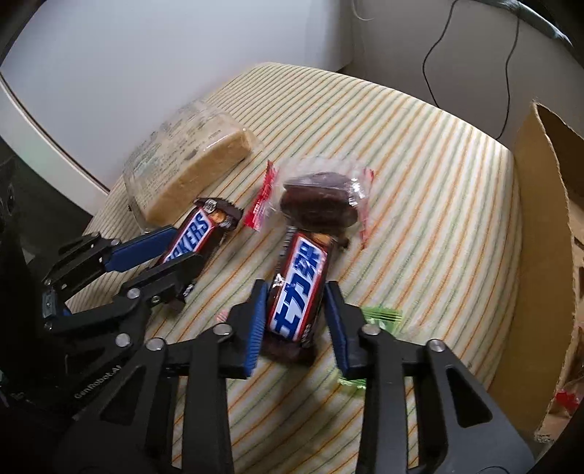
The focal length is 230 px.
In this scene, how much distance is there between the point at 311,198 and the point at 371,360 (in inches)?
3.14

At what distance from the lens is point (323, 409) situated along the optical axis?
87 mm

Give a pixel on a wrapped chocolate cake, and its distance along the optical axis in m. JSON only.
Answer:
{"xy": [316, 202], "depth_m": 0.113}

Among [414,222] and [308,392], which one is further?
[414,222]

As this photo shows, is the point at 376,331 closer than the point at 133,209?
Yes

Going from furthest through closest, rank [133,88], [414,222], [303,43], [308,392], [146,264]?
[303,43] → [133,88] → [146,264] → [414,222] → [308,392]

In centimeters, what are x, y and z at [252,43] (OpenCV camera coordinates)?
(-6.2, -28.1, 24.9)

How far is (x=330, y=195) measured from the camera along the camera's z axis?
0.110 metres

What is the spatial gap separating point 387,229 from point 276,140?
113 millimetres

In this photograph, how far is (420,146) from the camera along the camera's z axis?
0.147m

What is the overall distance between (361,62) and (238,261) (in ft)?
1.925

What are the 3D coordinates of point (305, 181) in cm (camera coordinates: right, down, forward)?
(0.6, -2.5, 11.7)

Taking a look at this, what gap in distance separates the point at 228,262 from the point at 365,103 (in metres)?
0.180

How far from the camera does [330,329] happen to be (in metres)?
0.087

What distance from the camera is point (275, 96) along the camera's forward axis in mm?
208

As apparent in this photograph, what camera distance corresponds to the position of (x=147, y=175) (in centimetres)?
14.1

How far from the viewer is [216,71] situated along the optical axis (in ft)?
0.795

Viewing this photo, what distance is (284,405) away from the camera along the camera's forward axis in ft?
0.299
